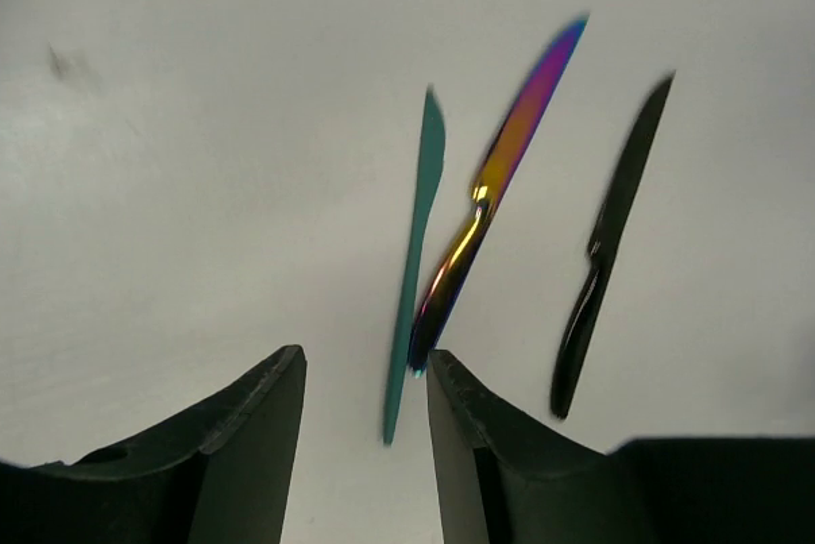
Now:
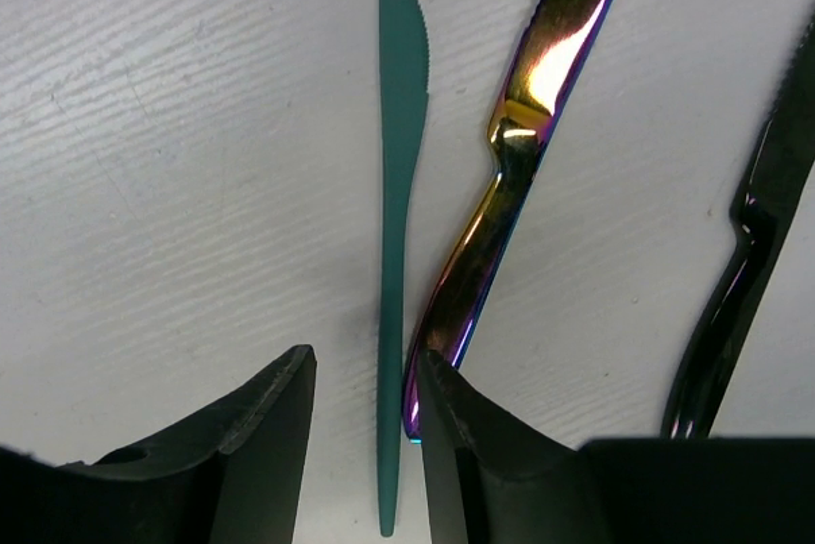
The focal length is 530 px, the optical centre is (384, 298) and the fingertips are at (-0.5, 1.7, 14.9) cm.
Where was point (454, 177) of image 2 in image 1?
[450, 213]
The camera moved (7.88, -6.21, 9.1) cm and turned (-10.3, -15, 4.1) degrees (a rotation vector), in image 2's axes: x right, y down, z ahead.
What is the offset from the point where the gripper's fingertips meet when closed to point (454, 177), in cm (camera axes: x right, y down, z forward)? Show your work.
Same point in image 1: (450, 213)
Lens distortion: small
Corrected for the turn = (450, 213) rotated by (10.3, 15, -4.1) degrees = (596, 90)
Shift in x = 596 - 454 = 142 px
Pixels from centre = 596 - 384 = 212 px
Depth = (focal length * move right - pixels from centre * move ahead) / shift = (530 * 7.88 - 212 * 9.1) / 142 = (4176.4 - 1929.2) / 142 = 2247.2 / 142 = 15.8 cm
Right of the camera = (x - centre x) * depth / focal length = (454 - 384) * 15.8 / 530 = 2.1 cm
Down from the camera = (y - centre y) * depth / focal length = (177 - 298) * 15.8 / 530 = -3.6 cm
Offset = (right, down, depth) - fingertips = (2.1, -3.6, 15.8) - (-0.5, 1.7, 14.9) = (2.6, -5.3, 0.9) cm
Is that point where the fingertips would close? no
